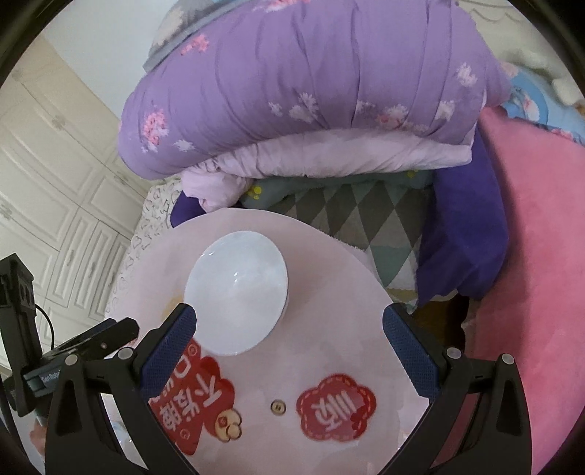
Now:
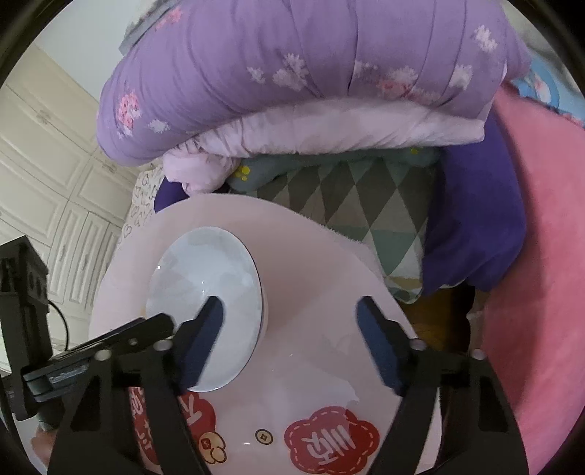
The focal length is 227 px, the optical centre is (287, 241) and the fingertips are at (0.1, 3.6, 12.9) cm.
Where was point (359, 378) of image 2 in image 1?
[358, 349]
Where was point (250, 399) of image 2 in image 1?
[267, 376]
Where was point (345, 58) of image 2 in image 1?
[349, 98]
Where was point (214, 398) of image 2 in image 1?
[234, 375]
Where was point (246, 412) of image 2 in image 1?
[263, 387]
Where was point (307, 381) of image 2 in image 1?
[316, 354]
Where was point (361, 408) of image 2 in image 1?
[361, 374]
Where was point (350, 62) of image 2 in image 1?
[353, 101]
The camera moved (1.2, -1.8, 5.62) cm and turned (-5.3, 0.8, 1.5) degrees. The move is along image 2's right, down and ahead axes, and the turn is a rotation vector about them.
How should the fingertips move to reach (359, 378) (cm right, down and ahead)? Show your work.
Same point in image 1: (358, 349)
Lens distortion: too large to triangulate
Estimated depth ≈ 13.2 cm
Right of the camera ≈ 5.1 cm
Down from the camera ≈ 9.7 cm
Offset = (right, down, depth) - fingertips = (5.1, 9.7, 13.2) - (0.1, 3.6, 12.9) = (5.0, 6.1, 0.3) cm
Between the fingers? no
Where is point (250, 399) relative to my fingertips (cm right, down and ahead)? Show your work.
Same point in image 1: (267, 376)
Lens distortion: too large to triangulate
Estimated depth ≈ 15.6 cm
Right of the camera ≈ -3.2 cm
Down from the camera ≈ 13.6 cm
Offset = (right, down, depth) - fingertips = (-3.2, 13.6, 15.6) - (0.1, 3.6, 12.9) = (-3.3, 10.0, 2.7) cm
Between the fingers? no
